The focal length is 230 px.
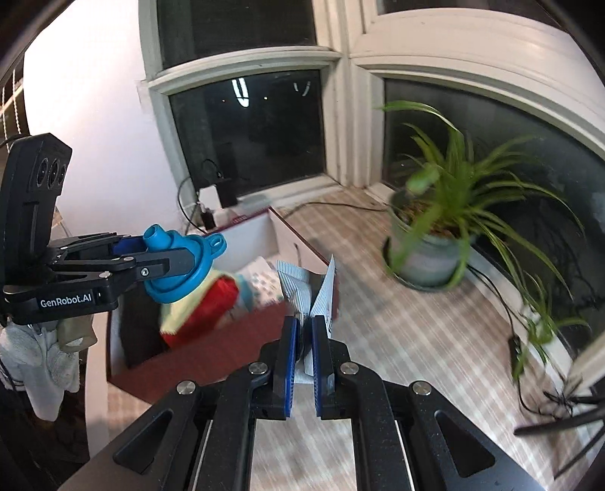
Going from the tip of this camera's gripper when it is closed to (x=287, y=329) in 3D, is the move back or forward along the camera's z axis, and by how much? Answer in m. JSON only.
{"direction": "back", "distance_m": 0.027}

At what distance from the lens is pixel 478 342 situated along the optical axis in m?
0.263

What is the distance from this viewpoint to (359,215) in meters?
0.511

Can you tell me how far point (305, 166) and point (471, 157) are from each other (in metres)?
0.444

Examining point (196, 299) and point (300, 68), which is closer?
point (196, 299)

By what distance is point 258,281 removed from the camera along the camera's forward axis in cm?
34.0

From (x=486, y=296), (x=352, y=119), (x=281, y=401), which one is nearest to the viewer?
(x=281, y=401)

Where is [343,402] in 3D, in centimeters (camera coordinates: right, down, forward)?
(1.3, 4.6, 6.5)

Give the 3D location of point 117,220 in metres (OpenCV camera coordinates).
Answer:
(-0.409, -0.092, 0.392)

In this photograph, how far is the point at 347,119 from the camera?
0.482 metres

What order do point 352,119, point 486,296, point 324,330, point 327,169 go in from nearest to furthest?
point 324,330 < point 486,296 < point 352,119 < point 327,169

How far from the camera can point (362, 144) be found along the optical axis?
51.4cm

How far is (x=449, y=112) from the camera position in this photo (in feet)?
0.974

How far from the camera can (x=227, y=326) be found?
0.219 metres

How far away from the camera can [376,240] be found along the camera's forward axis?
0.447 meters

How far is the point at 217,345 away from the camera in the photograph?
228 millimetres

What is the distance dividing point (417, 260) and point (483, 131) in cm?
25.7

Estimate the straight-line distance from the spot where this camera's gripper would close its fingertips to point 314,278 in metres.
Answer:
0.029

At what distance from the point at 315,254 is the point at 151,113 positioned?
40.7cm

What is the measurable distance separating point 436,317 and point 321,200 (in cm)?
38.8

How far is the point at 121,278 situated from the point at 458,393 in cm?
36.4

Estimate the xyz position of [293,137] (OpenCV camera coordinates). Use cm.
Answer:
(-2.4, -31.2, 52.8)

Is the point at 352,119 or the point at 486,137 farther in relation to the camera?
the point at 352,119

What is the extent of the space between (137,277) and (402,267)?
1.139ft

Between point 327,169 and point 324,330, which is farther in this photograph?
point 327,169

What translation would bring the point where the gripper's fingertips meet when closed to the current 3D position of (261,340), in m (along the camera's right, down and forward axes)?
(-0.049, 0.056, 0.133)

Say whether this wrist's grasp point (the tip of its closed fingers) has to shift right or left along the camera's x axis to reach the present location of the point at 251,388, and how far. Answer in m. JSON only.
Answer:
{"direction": "left", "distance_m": 0.018}
